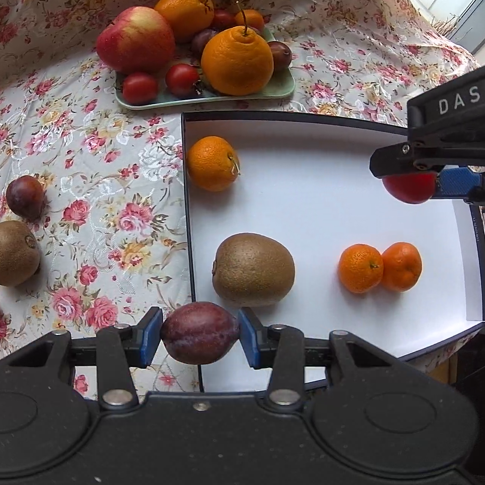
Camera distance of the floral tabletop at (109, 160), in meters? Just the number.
0.236
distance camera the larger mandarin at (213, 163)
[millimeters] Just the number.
197
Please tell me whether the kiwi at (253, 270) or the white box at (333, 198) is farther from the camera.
white box
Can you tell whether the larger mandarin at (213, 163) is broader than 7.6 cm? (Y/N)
N
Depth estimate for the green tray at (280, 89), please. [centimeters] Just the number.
25.7
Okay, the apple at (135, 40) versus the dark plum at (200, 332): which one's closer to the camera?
dark plum
